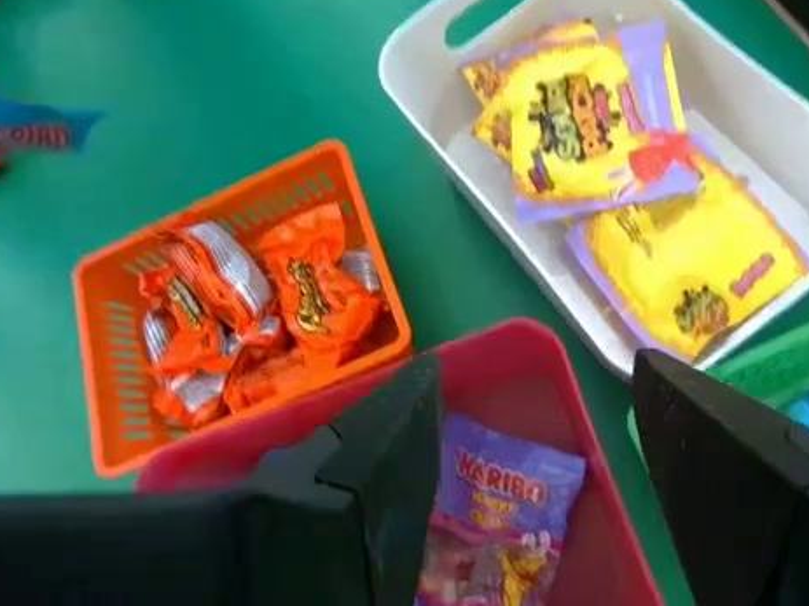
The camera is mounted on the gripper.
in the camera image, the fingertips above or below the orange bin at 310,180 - below
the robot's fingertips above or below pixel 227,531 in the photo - above
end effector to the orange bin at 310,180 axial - 7.5 inches
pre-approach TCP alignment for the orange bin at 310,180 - 3.8 inches left and 0.3 inches up
